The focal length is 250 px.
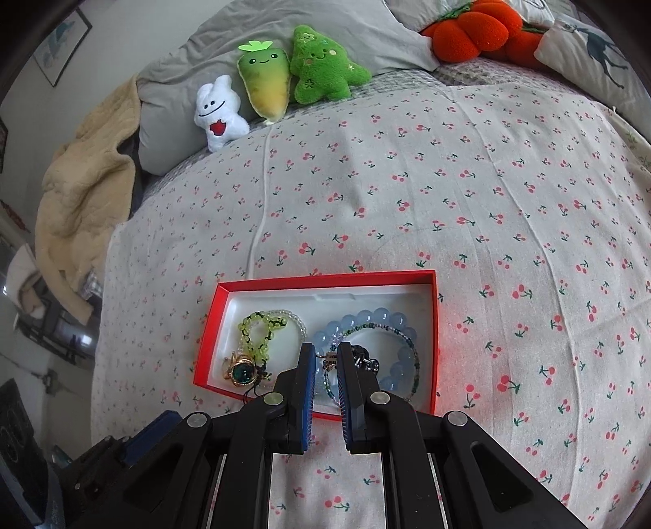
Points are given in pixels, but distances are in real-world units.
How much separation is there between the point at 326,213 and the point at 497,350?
8.36 inches

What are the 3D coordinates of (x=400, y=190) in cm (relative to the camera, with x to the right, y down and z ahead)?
(7.9, -10.2, 24.7)

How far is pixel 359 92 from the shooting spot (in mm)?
400

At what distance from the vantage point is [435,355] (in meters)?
0.120

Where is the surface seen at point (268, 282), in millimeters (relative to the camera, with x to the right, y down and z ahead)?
(-45, -3, 190)

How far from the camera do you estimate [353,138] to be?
0.915 feet

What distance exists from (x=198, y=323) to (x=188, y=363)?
49 millimetres

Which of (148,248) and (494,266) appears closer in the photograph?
(494,266)

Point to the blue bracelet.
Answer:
[366, 320]

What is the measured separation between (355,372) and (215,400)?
0.186 m

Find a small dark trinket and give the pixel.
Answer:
(330, 359)

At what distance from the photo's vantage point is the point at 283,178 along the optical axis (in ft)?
1.023

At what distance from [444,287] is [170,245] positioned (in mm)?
418

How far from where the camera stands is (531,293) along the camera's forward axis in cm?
15.3

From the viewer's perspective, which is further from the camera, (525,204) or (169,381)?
(169,381)

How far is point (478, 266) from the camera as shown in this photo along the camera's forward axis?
0.180m

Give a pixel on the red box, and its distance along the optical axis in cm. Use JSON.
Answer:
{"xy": [434, 325], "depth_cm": 13.2}

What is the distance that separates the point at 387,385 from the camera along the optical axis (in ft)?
0.452

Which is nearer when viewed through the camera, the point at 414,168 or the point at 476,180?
the point at 476,180

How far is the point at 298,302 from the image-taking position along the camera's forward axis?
0.623 feet
